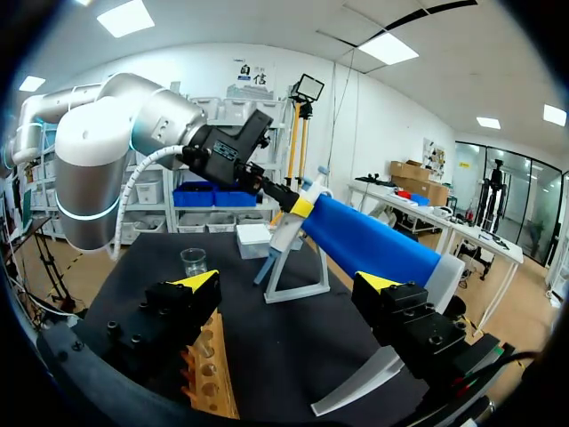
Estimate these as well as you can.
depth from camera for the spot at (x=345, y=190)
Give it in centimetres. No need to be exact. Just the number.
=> 284
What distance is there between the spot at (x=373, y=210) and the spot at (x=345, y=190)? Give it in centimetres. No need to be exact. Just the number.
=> 71
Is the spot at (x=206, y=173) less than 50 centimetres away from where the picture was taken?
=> yes
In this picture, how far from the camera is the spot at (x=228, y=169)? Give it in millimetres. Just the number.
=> 217
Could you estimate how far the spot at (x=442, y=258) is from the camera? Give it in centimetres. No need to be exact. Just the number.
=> 11
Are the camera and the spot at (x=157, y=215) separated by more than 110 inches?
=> no
